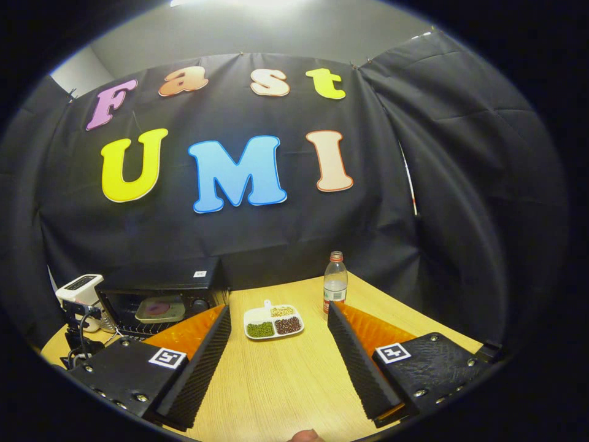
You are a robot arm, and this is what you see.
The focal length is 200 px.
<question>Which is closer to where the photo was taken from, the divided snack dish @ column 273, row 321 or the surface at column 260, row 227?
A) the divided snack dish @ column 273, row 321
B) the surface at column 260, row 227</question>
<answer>A)</answer>
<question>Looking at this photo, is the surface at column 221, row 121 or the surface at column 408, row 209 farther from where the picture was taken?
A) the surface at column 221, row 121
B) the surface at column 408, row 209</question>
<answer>B)</answer>
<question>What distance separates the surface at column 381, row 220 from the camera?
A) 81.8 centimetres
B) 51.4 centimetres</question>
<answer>A)</answer>
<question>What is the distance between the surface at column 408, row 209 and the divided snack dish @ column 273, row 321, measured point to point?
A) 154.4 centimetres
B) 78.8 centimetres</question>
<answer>B)</answer>
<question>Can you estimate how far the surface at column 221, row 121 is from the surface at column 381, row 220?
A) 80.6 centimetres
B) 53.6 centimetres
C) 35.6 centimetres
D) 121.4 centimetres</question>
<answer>A)</answer>
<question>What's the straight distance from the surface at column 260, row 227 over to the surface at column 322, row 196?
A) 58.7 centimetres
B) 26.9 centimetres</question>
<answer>B)</answer>
